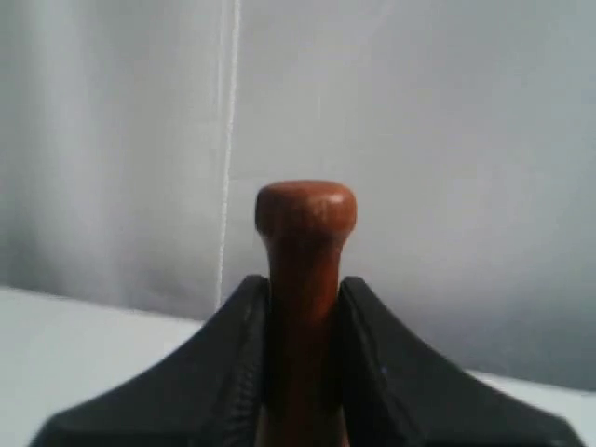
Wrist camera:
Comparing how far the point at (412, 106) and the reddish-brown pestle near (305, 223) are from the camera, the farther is the point at (412, 106).
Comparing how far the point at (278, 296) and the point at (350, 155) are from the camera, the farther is the point at (350, 155).
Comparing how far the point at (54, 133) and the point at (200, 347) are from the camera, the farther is the point at (54, 133).
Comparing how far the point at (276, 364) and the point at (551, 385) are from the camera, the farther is the point at (551, 385).
